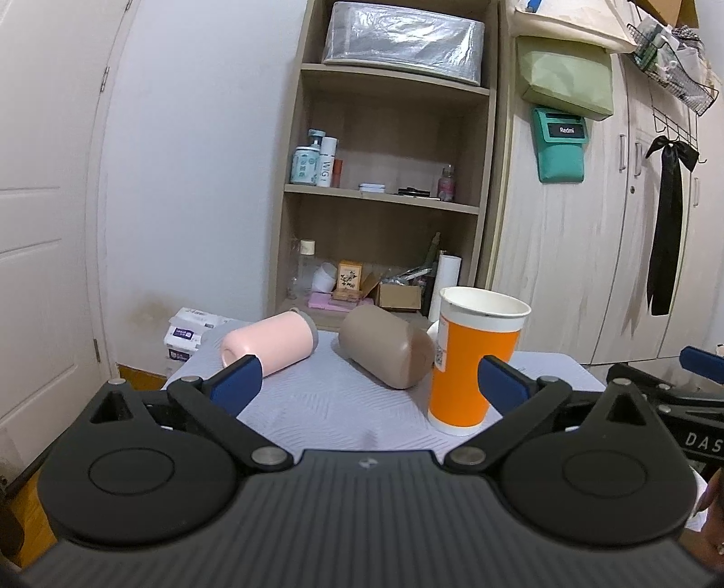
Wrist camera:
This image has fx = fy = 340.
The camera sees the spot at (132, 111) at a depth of 98.5 cm.
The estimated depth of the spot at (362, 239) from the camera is 105.9 cm.
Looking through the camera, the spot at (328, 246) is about 105.8 cm away.
